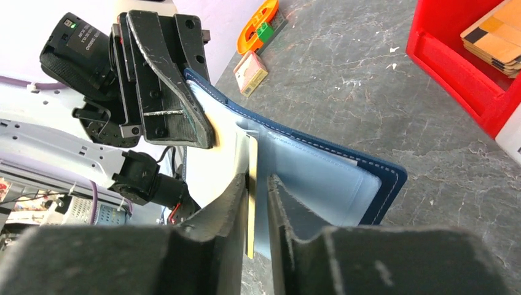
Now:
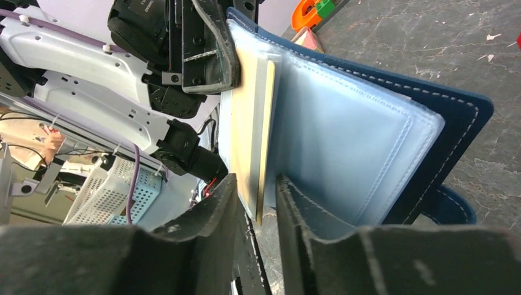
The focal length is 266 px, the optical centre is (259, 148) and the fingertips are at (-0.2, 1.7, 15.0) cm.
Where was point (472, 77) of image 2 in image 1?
[384, 83]
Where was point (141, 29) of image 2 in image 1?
[80, 66]
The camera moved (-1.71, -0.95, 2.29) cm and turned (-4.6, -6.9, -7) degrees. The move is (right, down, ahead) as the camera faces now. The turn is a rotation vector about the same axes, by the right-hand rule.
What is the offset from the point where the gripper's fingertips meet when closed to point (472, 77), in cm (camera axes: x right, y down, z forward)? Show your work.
In image 1: (384, 83)
Lens distortion: small
Corrected for the turn = (384, 83) rotated by (4.6, 6.9, 7) degrees = (438, 74)
Disparity in x = 438 − 472 = -34 px
Pixels from centre = 438 − 259 = 179 px
Depth = (focal length × move right − pixels from centre × move ahead) ÷ disparity = (266 × (-1.71) − 179 × 2.29) ÷ (-34) = (-454.86 − 409.91) ÷ (-34) = -864.77 ÷ (-34) = 25.4 cm
Right of the camera ≈ 20.6 cm
Down from the camera ≈ -6.8 cm
Offset = (right, down, depth) − fingertips = (20.6, -6.8, 25.4) − (-0.2, 1.7, 15.0) = (20.8, -8.5, 10.4) cm
If I closed now, would that point be between the fingertips? no
